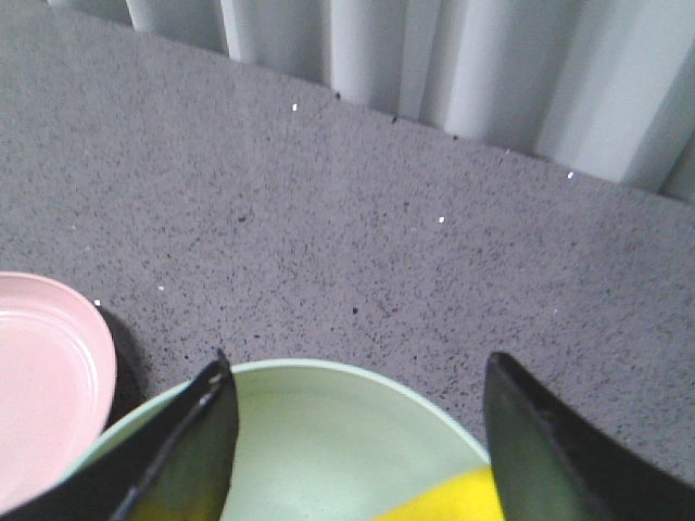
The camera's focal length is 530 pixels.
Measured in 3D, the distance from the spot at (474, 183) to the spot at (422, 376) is 20 cm.
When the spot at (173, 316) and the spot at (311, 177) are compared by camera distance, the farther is the spot at (311, 177).
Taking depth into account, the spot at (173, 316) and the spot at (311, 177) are 17 cm apart.
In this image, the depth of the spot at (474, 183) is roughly 47 cm.
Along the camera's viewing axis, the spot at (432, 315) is 37 cm out.
